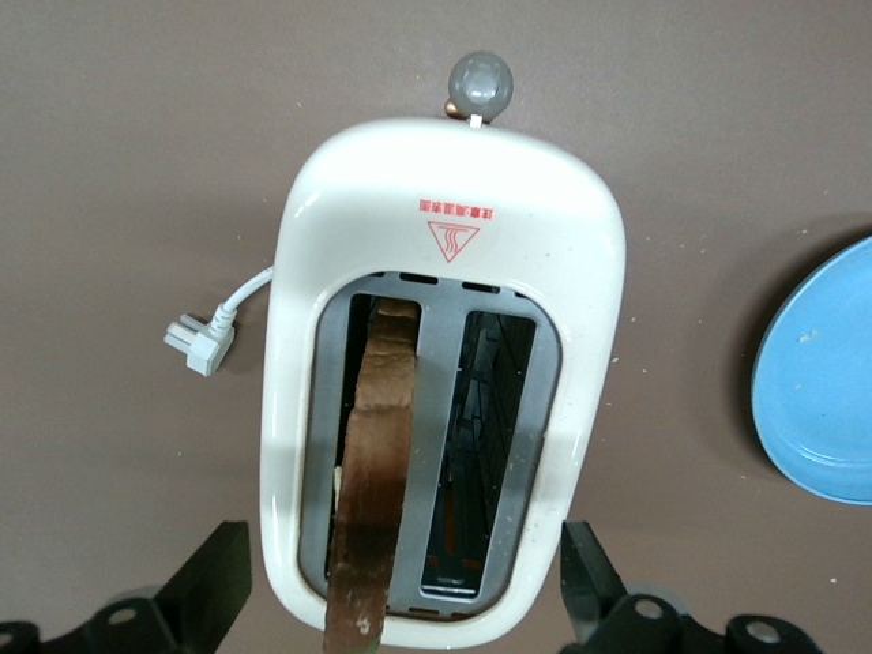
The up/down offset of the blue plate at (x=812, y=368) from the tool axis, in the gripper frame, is 2 cm up.
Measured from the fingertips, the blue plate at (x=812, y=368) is 32 cm away.
